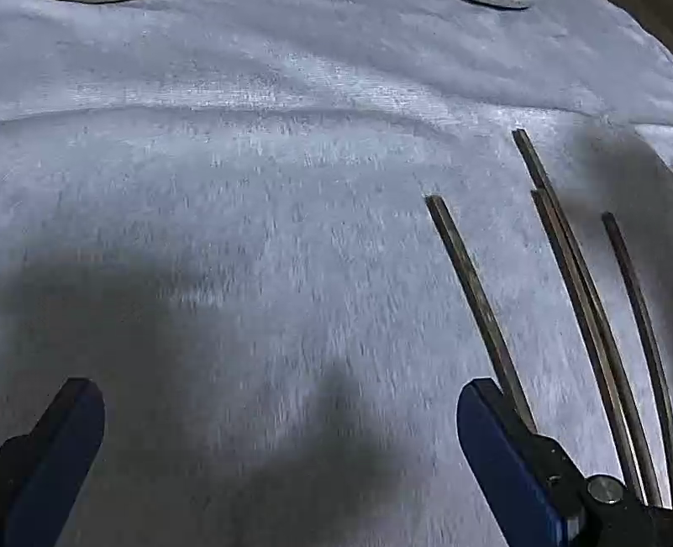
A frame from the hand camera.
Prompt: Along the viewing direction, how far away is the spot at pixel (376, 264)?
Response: Looks like 21.4 cm.

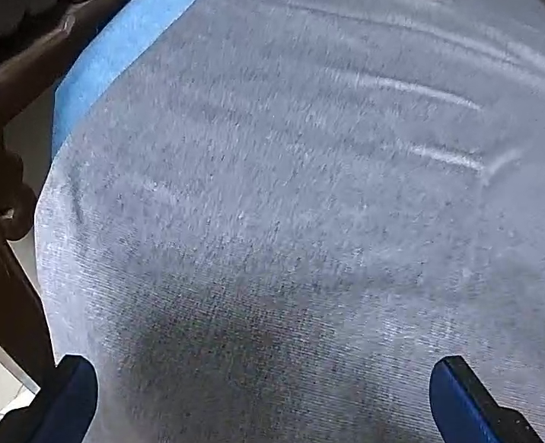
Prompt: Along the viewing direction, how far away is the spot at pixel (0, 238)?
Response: Looks like 31.7 cm.

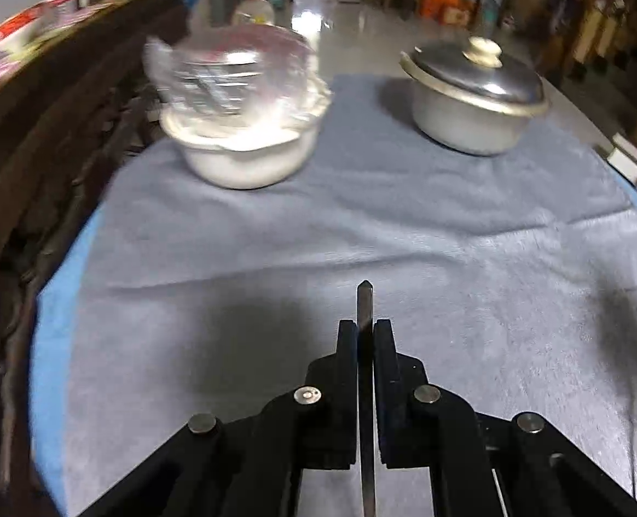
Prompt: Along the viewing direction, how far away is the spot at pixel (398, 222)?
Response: Looks like 33.1 cm.

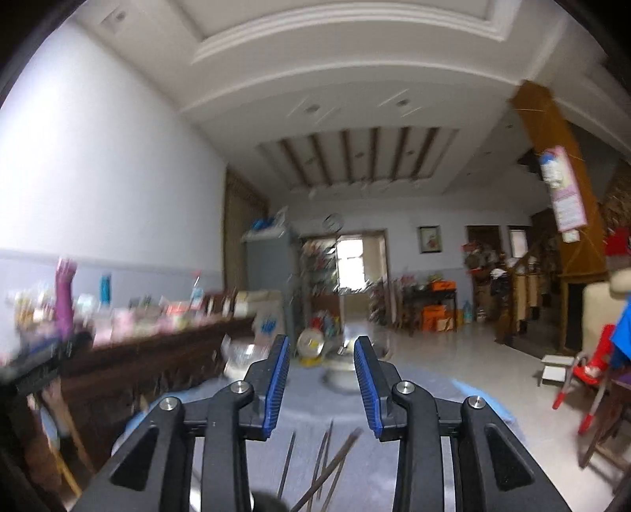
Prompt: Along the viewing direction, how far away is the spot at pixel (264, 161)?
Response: Looks like 308.8 cm.

